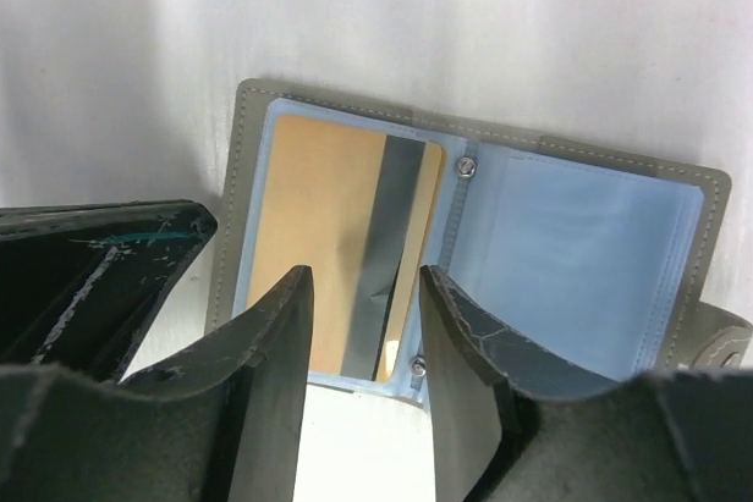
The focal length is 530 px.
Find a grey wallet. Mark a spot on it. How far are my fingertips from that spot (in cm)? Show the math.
Where the fingertips would meet: at (364, 275), depth ≈ 15.0 cm
Grey wallet: at (378, 188), depth ≈ 17.1 cm
Forward = object depth - fingertip depth = 17.1 - 15.0 = 2.1 cm
Right of the fingertips ≈ 0.4 cm
Down from the fingertips ≈ -2.5 cm
Distance = sqrt(forward^2 + right^2 + down^2) = sqrt(2.1^2 + 0.4^2 + (-2.5)^2) = 3.3 cm
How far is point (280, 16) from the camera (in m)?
0.18
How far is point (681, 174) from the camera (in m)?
0.17
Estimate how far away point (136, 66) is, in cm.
18.3
